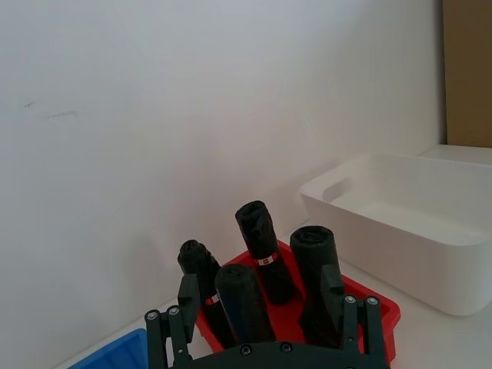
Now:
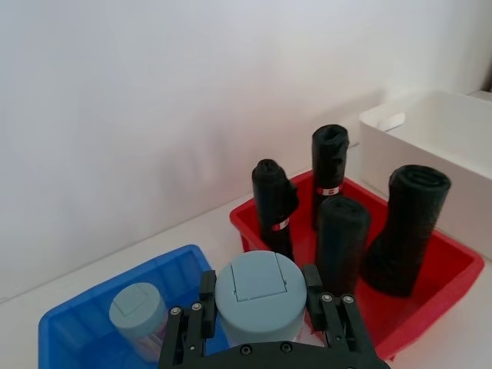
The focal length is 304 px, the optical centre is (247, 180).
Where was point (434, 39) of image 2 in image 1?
[367, 111]
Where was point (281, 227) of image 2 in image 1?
[214, 300]
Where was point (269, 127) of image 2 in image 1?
[222, 210]
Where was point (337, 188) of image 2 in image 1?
[270, 257]
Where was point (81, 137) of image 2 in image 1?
[47, 244]
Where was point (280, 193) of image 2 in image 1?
[202, 268]
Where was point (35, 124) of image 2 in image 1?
[7, 238]
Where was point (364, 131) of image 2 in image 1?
[304, 200]
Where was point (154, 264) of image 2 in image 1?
[103, 352]
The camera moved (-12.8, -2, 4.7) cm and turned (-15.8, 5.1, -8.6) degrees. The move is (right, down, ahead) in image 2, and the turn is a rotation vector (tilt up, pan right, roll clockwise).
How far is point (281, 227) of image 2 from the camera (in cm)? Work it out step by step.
Match in image 1: (214, 300)
Lens distortion: small
With the camera's turn undone = (214, 300) rotated by (15.8, -5.1, 8.6) degrees = (178, 204)
Parallax in x = 178 − 281 = -103 px
Pixels from centre = 178 − 247 = -69 px
Depth = (focal length × move right − pixels from centre × move ahead) / parallax = (304 × (-12.8) − (-69) × 4.7) / (-103) = (-3891.2 − (-324.3)) / (-103) = -3566.9 / (-103) = 34.6 cm
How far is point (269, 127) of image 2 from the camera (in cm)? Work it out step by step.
Match in image 1: (222, 210)
Lens distortion: small
With the camera's turn undone = (222, 210) rotated by (15.8, -5.1, 8.6) degrees = (196, 119)
Parallax in x = 196 − 269 = -73 px
Pixels from centre = 196 − 247 = -51 px
Depth = (focal length × move right − pixels from centre × move ahead) / parallax = (304 × (-12.8) − (-51) × 4.7) / (-73) = (-3891.2 − (-239.7)) / (-73) = -3651.5 / (-73) = 50.0 cm
